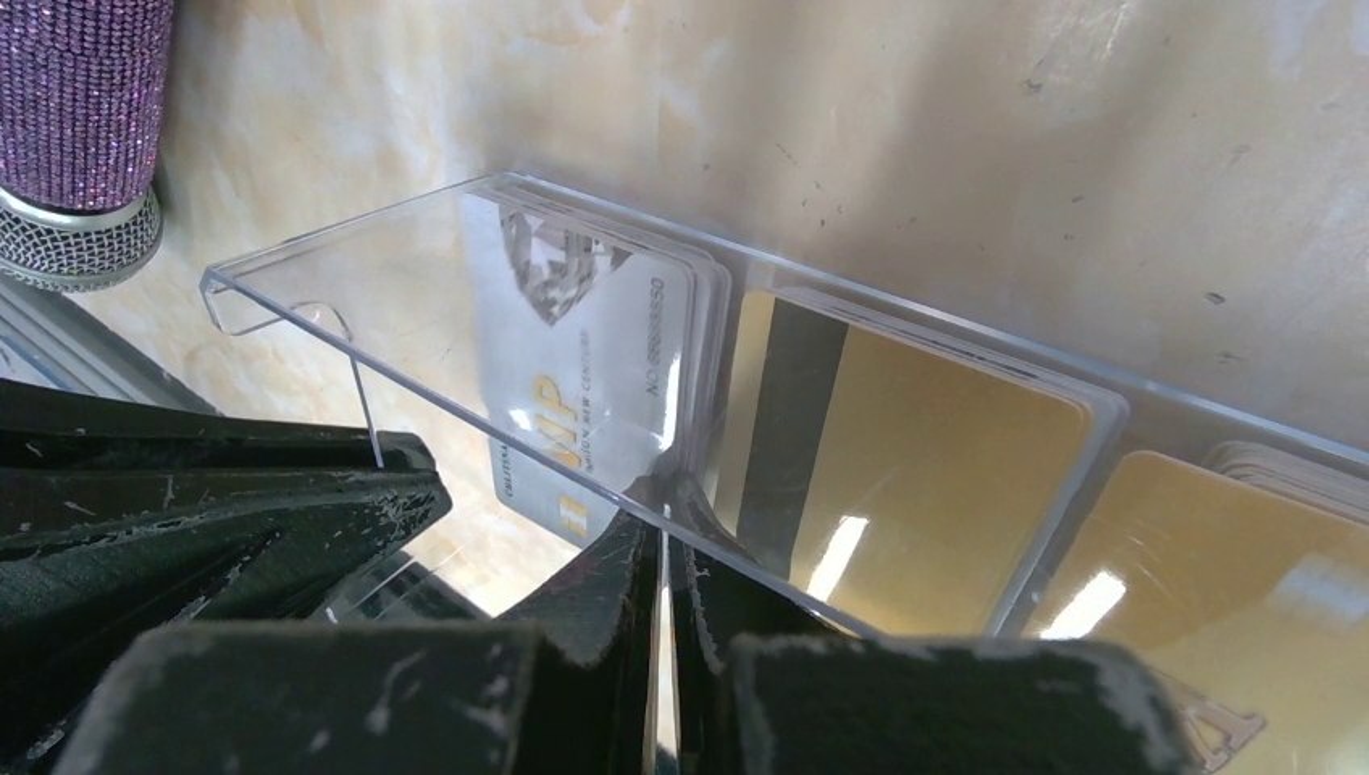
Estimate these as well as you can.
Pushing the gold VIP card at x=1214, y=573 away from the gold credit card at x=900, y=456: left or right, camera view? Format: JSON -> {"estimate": "right"}
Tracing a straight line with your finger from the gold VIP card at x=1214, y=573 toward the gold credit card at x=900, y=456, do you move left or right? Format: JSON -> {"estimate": "left"}
